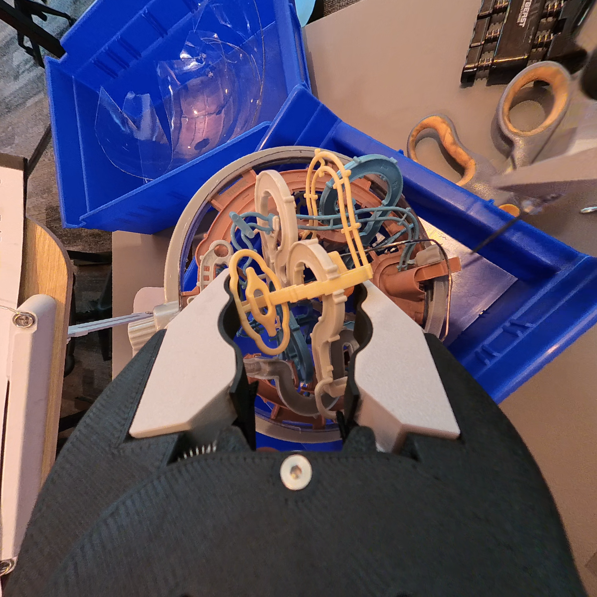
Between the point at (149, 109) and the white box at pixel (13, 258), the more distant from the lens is the point at (149, 109).
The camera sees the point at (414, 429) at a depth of 0.060m.
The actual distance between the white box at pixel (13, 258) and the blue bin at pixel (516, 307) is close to 0.352m.
